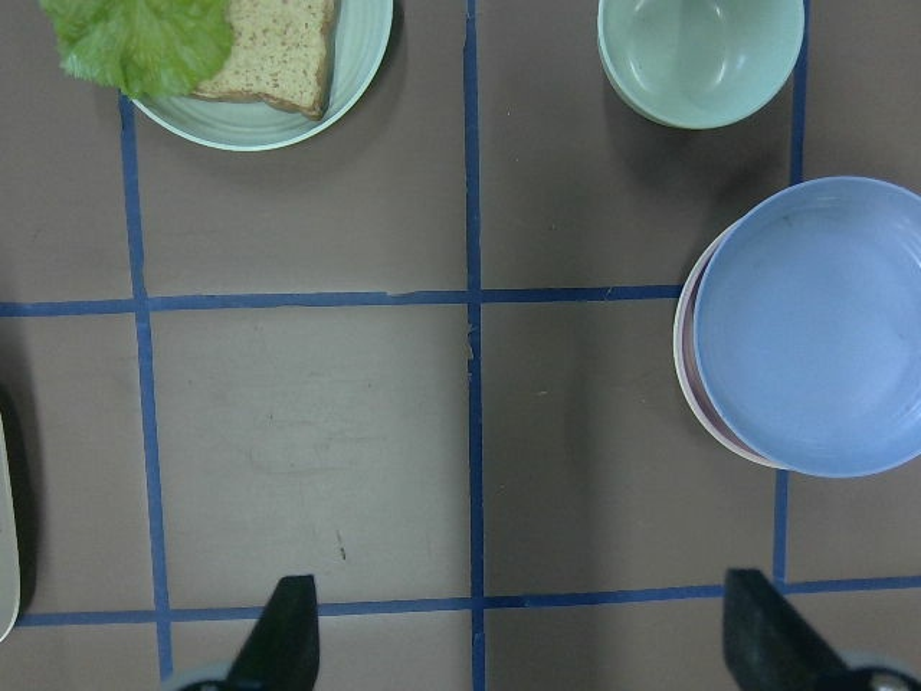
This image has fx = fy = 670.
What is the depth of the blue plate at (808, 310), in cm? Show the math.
Physical span ≈ 20.7 cm
Edges: (807, 183), (807, 472)
Span in pixels = 472 - 183 = 289 px
Distance = focal length · physical span / span in pixels = 670 · 20.7 / 289 = 48.0 cm
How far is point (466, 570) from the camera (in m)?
0.520
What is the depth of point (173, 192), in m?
0.476
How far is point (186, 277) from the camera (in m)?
0.484
